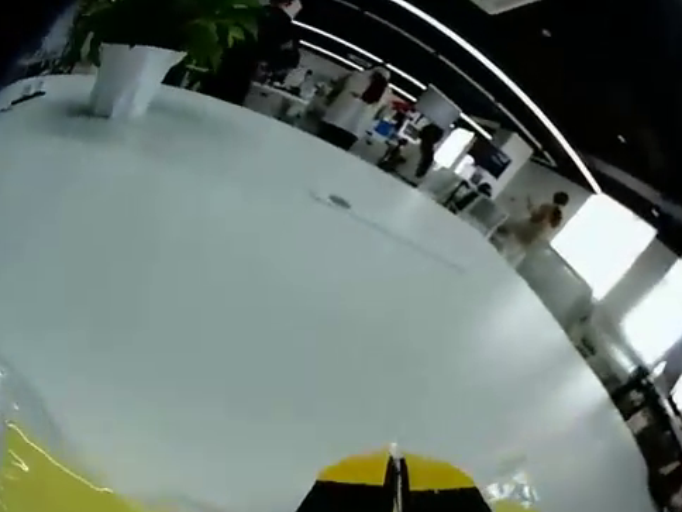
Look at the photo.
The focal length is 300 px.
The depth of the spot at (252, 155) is 44.5 centimetres.
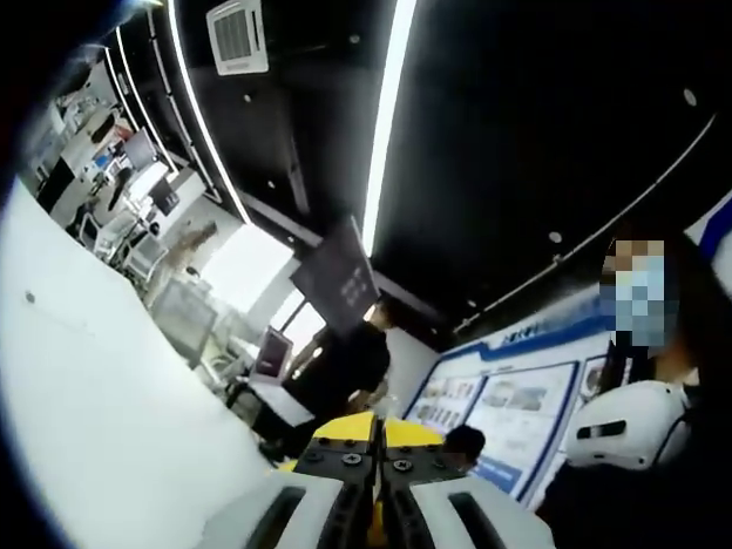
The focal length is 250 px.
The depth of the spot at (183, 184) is 452.3 centimetres.
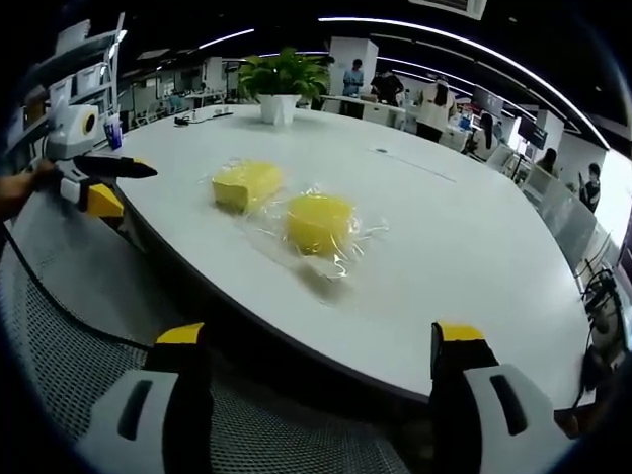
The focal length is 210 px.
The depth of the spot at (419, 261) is 24.9 centimetres.
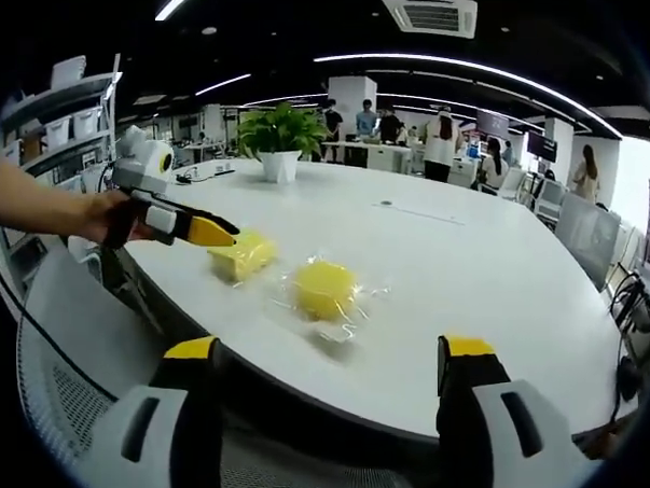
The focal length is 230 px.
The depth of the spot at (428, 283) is 33.0 centimetres.
